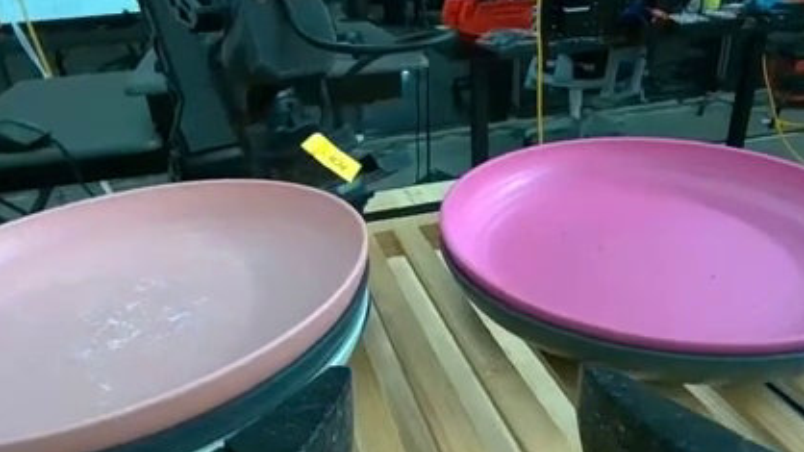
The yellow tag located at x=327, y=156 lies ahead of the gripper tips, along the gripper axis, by 33.2 centimeters.
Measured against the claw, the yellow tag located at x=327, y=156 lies left.
